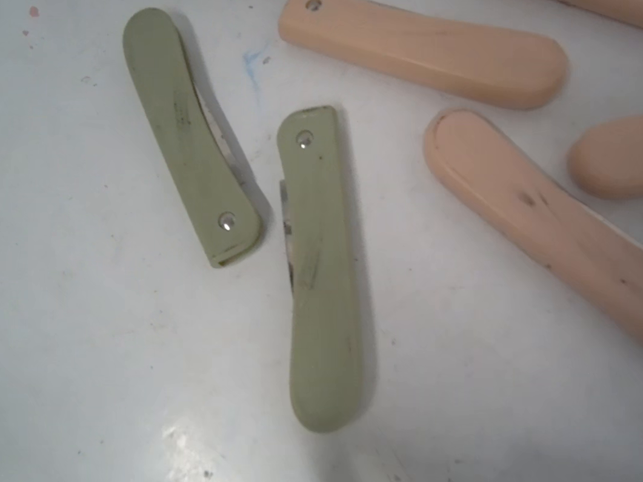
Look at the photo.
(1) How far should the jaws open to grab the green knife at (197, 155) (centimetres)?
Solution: 2.1 centimetres
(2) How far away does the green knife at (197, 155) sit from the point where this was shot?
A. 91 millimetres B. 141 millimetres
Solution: B. 141 millimetres
